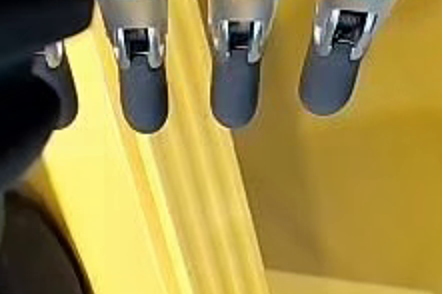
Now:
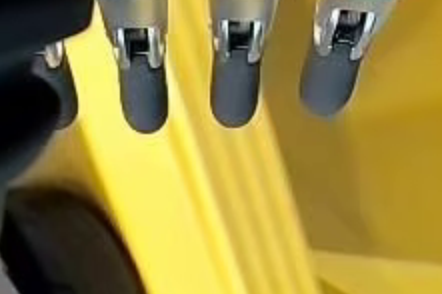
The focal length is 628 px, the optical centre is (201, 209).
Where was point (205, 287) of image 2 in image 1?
out of view
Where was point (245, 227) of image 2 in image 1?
[202, 236]
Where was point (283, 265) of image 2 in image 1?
[239, 276]
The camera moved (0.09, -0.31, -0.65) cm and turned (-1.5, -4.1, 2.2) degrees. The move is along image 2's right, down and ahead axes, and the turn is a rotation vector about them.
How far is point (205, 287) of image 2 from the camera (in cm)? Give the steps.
Same point in image 1: out of view, so can't triangulate
Depth by eye ≈ 26.6 cm
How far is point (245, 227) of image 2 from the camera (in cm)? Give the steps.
Same point in image 1: (202, 236)
Lens distortion: small
With the camera's turn undone = (202, 236) rotated by (1.5, 4.1, -2.2) degrees = (248, 219)
Shift in y = 219 - 227 = -8 px, too small to triangulate
Depth by eye ≈ 25.0 cm
